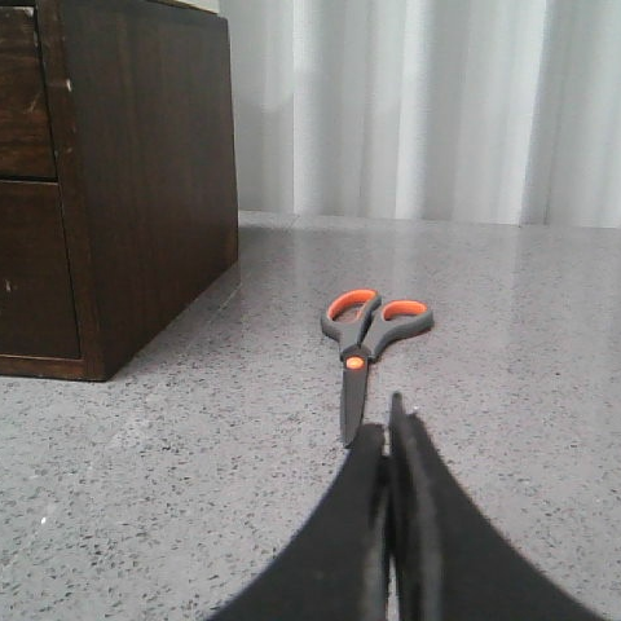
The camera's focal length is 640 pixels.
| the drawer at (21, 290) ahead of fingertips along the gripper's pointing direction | 22.3 cm. |
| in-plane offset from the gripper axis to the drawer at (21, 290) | Left 19.7 cm; down 4.7 cm. |
